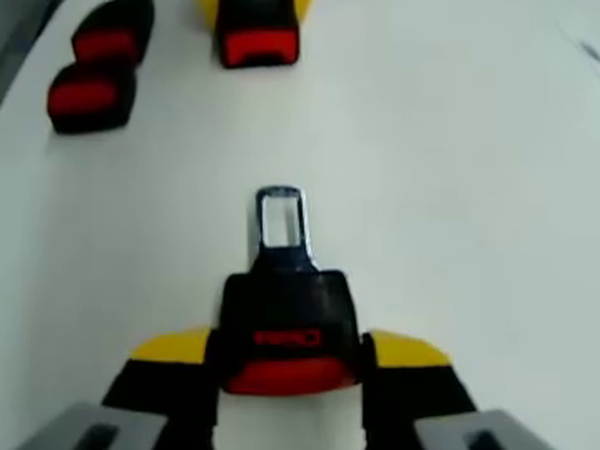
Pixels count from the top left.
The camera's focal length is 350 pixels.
Prompt: Okay, the point at column 432, row 311 versus the point at column 45, row 42: which one's closer to the camera?
a: the point at column 432, row 311
b: the point at column 45, row 42
Response: a

Prompt: Estimate the true distance between the point at column 45, row 42 and the point at column 335, row 382.
a: 121.5 centimeters
b: 32.2 centimeters
c: 236.1 centimeters
d: 62.5 centimeters
Response: b

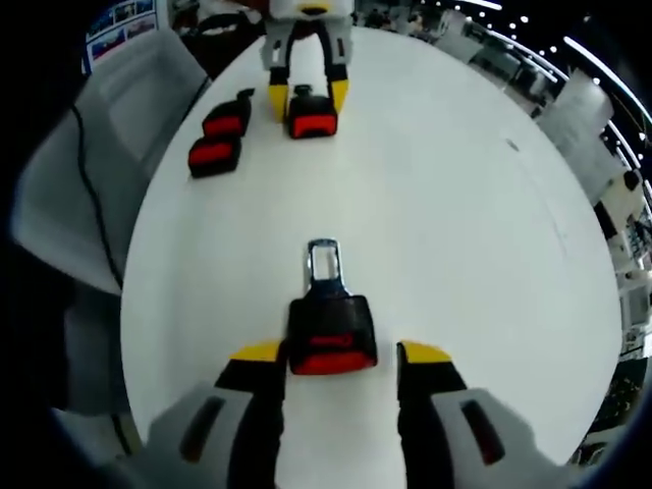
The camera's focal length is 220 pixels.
Prompt: Okay, the point at column 344, row 361 versus the point at column 378, row 309: which one's closer to the camera?
a: the point at column 344, row 361
b: the point at column 378, row 309
Response: a

Prompt: Estimate the true distance between the point at column 434, row 188 and the point at column 431, row 224.
a: 9.2 centimeters
b: 4.7 centimeters
Response: b

